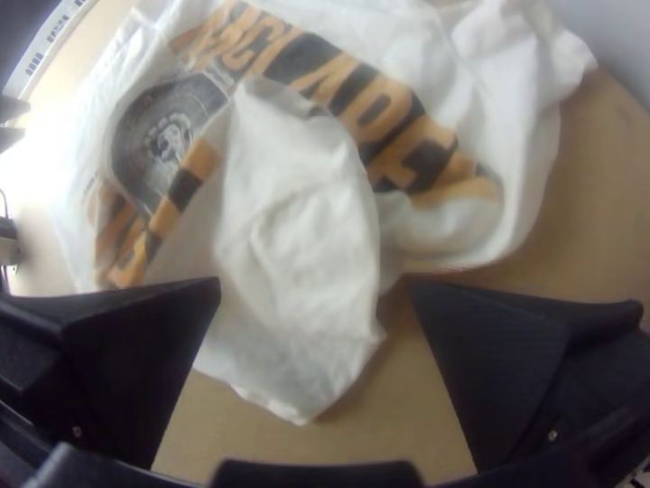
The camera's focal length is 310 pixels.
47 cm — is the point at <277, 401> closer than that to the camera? Yep.
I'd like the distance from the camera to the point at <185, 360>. Around 8.4 cm.
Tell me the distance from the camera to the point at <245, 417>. Around 24.0 cm.
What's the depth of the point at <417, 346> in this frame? Around 22.2 cm.
